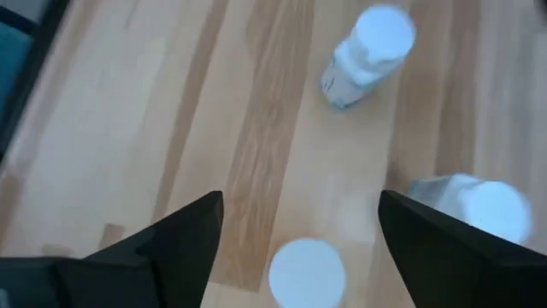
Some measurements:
Input: What's the depth to point (200, 188) in cm? Round it. Answer in JSON.
Output: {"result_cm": 24}
Input: What's the depth of point (438, 122) in this frame in cm? Round it. Answer in JSON.
Output: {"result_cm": 26}
Input: Checking: how far is point (381, 186) from point (296, 264) in cm? Round it. Answer in JSON.
Output: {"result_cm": 12}
Input: Estimate the distance that separates point (200, 188) and point (88, 62). Answer in cm. Round it. Answer in JSON.
Output: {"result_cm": 16}
Input: point (296, 264) or point (381, 186) nearer to camera
Answer in JSON.
Output: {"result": "point (296, 264)"}
Input: What is the depth value of point (191, 187) in cm? Round it. Answer in JSON.
Output: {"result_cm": 24}
